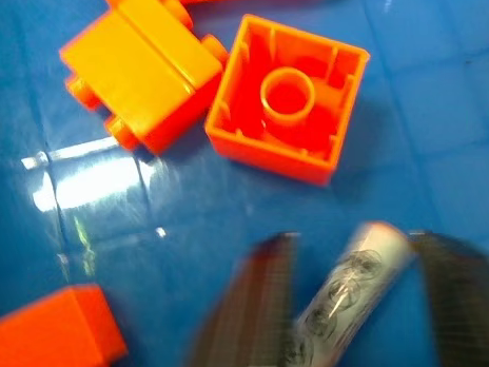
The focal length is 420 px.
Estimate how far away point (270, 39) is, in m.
0.108
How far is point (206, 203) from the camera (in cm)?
12.1
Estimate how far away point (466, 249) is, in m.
0.084
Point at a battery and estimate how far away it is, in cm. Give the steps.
Position in the image: (340, 304)
Edge pixels: (317, 293), (362, 324)
Size in the image = √((362 − 317)² + (324 − 293)²) = 55 px
Real size ≈ 1.4 cm
Distance from the camera = focal length × real size / size in the image = 420 × 1.4 / 55 = 10.7 cm
